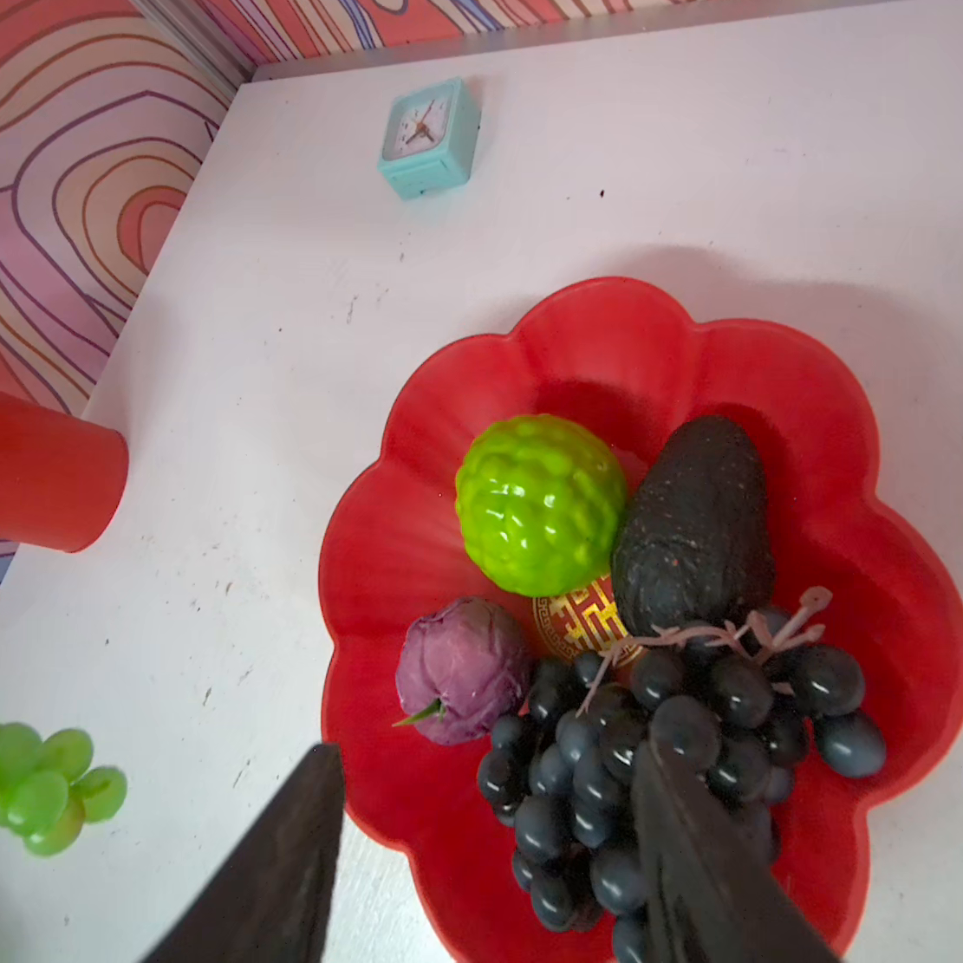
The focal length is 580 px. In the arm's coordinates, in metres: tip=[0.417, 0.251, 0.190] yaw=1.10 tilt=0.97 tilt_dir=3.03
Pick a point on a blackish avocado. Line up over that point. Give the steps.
Blackish avocado: pixel (691, 553)
Spot straight below the gripper: (692, 744)
Offset right in the picture ≈ 0.017 m
Offset up in the picture ≈ 0.060 m
Picture right, in the arm's axes = (cos(yaw), sin(yaw)) = (cos(1.10), sin(1.10)) = (0.454, 0.891)
Picture up, in the arm's axes = (-sin(yaw), cos(yaw)) = (-0.891, 0.454)
Move = offset right × picture right + offset up × picture up = 0.017 × (0.454, 0.891) + 0.060 × (-0.891, 0.454) = (-0.046, 0.042) m
Target = tip + move = (0.417, 0.251) + (-0.046, 0.042) = (0.371, 0.293) m
Distance to move = √((-0.046)² + 0.042²) = 0.062 m
Lined up to begin with (within 0.02 m)? 0.062 ≥ 0.02, so no
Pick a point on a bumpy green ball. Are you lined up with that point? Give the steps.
Bumpy green ball: pixel (541, 477)
Spot straight below the gripper: (692, 744)
Offset right in the picture ≈ -0.037 m
Offset up in the picture ≈ 0.093 m
Picture right, in the arm's axes = (cos(yaw), sin(yaw)) = (cos(1.10), sin(1.10)) = (0.454, 0.891)
Picture up, in the arm's axes = (-sin(yaw), cos(yaw)) = (-0.891, 0.454)
Move = offset right × picture right + offset up × picture up = -0.037 × (0.454, 0.891) + 0.093 × (-0.891, 0.454) = (-0.100, 0.009) m
Target = tip + move = (0.417, 0.251) + (-0.100, 0.009) = (0.317, 0.260) m
Distance to move = √((-0.100)² + 0.009²) = 0.100 m
Lined up (within 0.02 m)? 0.100 ≥ 0.02, so no
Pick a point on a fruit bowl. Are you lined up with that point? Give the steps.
Fruit bowl: pixel (610, 361)
Spot straight below the gripper: (692, 744)
Offset right in the picture ≈ -0.013 m
Offset up in the picture ≈ 0.156 m
Picture right, in the arm's axes = (cos(yaw), sin(yaw)) = (cos(1.10), sin(1.10)) = (0.454, 0.891)
Picture up, in the arm's axes = (-sin(yaw), cos(yaw)) = (-0.891, 0.454)
Move = offset right × picture right + offset up × picture up = -0.013 × (0.454, 0.891) + 0.156 × (-0.891, 0.454) = (-0.145, 0.059) m
Target = tip + move = (0.417, 0.251) + (-0.145, 0.059) = (0.272, 0.310) m
Distance to move = √((-0.145)² + 0.059²) = 0.157 m
Lined up (within 0.02 m)? 0.157 ≥ 0.02, so no
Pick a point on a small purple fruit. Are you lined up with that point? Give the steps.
Small purple fruit: pixel (465, 657)
Spot straight below the gripper: (692, 744)
Offset right in the picture ≈ -0.079 m
Offset up in the picture ≈ 0.030 m
Picture right, in the arm's axes = (cos(yaw), sin(yaw)) = (cos(1.10), sin(1.10)) = (0.454, 0.891)
Picture up, in the arm's axes = (-sin(yaw), cos(yaw)) = (-0.891, 0.454)
Move = offset right × picture right + offset up × picture up = -0.079 × (0.454, 0.891) + 0.030 × (-0.891, 0.454) = (-0.063, -0.057) m
Target = tip + move = (0.417, 0.251) + (-0.063, -0.057) = (0.354, 0.194) m
Distance to move = √((-0.063)² + (-0.057)²) = 0.085 m
Lined up (within 0.02 m)? 0.085 ≥ 0.02, so no
